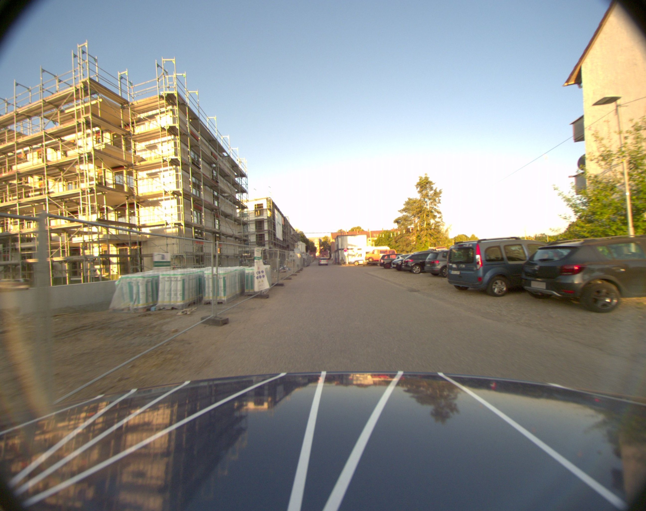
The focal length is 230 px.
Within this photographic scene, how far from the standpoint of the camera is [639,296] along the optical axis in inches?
187

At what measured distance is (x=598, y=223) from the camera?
8.40 meters

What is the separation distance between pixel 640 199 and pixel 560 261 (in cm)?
484

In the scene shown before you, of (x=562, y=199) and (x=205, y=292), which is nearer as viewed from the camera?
(x=205, y=292)

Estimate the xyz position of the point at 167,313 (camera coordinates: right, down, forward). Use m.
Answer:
(-4.78, 1.70, 6.93)

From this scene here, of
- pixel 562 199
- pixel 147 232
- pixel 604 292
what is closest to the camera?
pixel 604 292

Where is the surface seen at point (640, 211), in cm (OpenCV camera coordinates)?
(1035, -151, 742)

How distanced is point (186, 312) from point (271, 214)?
136 ft

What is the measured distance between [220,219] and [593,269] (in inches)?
961

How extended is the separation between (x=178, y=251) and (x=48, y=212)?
12033 mm

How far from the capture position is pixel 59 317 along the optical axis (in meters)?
7.08

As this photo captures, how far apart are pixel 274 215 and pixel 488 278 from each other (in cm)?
4546

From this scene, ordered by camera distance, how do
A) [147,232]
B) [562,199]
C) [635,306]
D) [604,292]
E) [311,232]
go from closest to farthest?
[604,292] < [635,306] < [562,199] < [147,232] < [311,232]

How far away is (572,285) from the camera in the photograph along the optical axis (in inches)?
197

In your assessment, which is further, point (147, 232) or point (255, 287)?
point (147, 232)

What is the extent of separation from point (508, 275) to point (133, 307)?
1137 centimetres

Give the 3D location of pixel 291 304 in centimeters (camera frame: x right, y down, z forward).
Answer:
(-119, 166, 818)

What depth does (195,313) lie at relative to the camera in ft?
23.5

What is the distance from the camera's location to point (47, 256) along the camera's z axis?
1560 centimetres

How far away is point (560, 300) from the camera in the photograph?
5247 millimetres

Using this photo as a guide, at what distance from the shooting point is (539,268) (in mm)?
5833

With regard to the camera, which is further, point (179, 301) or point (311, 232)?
point (311, 232)

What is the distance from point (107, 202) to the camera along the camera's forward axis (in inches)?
624
